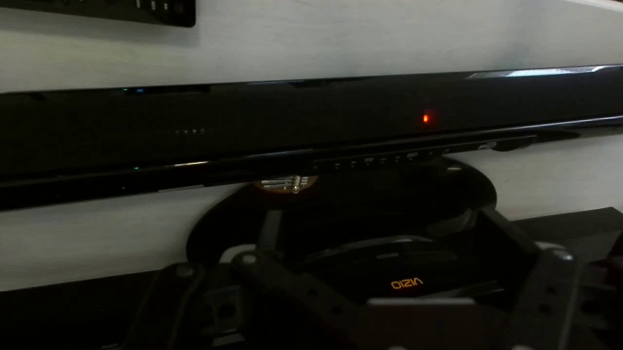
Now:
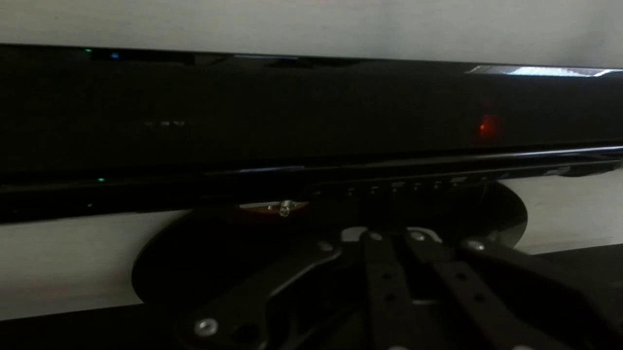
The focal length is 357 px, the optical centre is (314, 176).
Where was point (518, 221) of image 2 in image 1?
[488, 195]
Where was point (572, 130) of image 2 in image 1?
[497, 115]
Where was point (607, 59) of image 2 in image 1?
[535, 61]
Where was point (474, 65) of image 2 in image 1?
[423, 75]
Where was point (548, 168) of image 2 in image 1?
[479, 143]
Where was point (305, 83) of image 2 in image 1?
[302, 97]
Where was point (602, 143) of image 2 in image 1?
[521, 123]
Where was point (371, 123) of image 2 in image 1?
[347, 120]
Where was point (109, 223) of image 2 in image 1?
[170, 207]
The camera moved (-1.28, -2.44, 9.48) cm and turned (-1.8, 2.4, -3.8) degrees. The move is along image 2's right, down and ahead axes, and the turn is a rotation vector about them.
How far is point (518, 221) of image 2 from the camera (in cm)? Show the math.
In image 1: (488, 195)
Lens distortion: small
Corrected for the turn = (488, 195) rotated by (1.8, -2.4, 3.8) degrees = (468, 194)
Disparity in x = 468 - 518 = -50 px
Pixels from centre = 468 - 314 = 154 px
Depth = (focal length * move right - pixels from centre * move ahead) / disparity = (357 * (-1.28) - 154 * 9.48) / (-50) = (-456.96 - 1459.92) / (-50) = -1916.88 / (-50) = 38.3 cm
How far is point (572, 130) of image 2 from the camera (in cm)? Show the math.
In image 1: (497, 115)
Lens distortion: small
Corrected for the turn = (497, 115) rotated by (1.8, -2.4, 3.8) degrees = (483, 116)
Disparity in x = 483 - 572 = -89 px
Pixels from centre = 483 - 314 = 169 px
Depth = (focal length * move right - pixels from centre * move ahead) / disparity = (357 * (-1.28) - 169 * 9.48) / (-89) = (-456.96 - 1602.12) / (-89) = -2059.08 / (-89) = 23.1 cm
